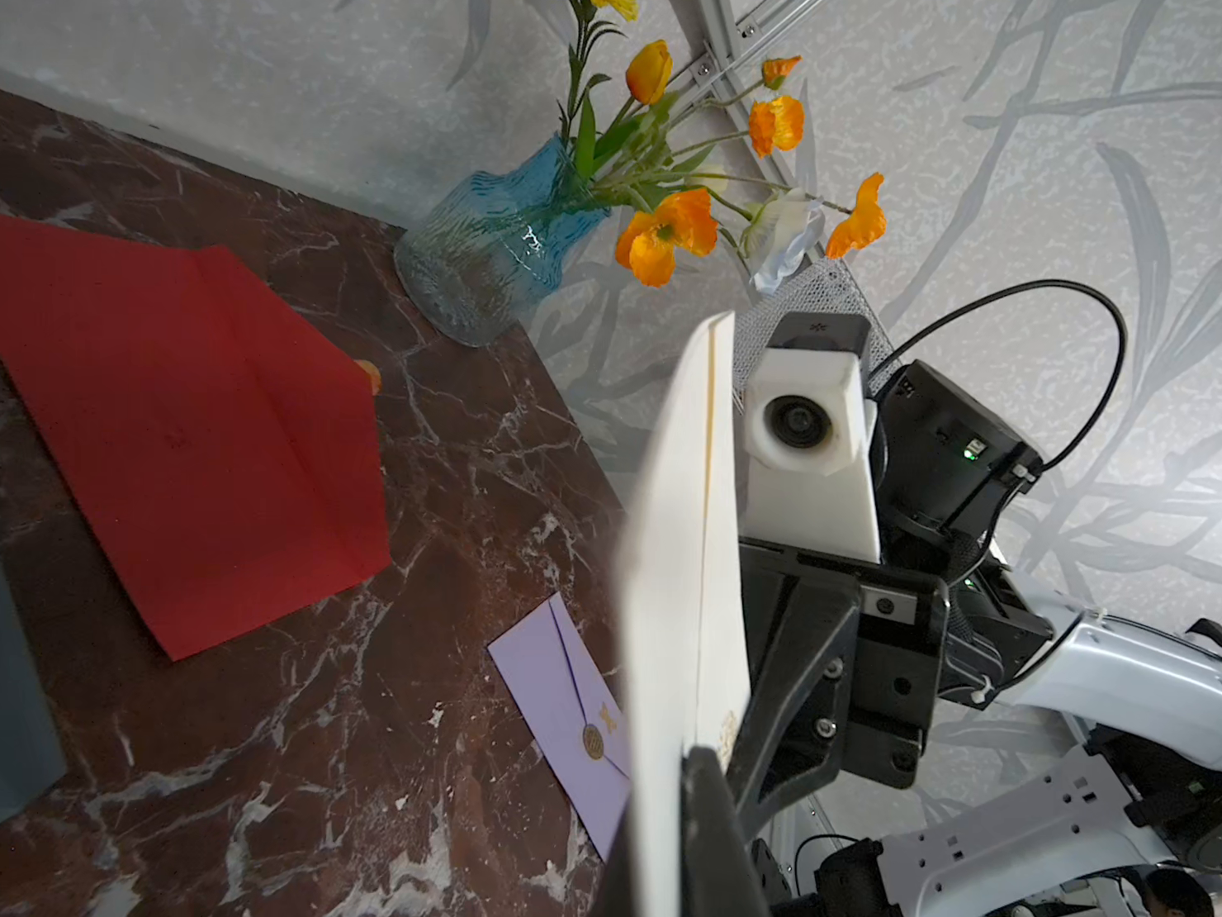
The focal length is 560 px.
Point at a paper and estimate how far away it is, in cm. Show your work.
Location: (201, 408)
Edges: (46, 442), (291, 311)
Apparent size = sqrt((291 - 46)^2 + (442 - 311)^2) = 278 px
True size: about 14.4 cm
Depth = focal length * true size / apparent size = 560 * 14.4 / 278 = 29.0 cm
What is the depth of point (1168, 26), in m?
0.605
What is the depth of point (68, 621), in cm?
22.2
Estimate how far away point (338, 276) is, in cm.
46.2
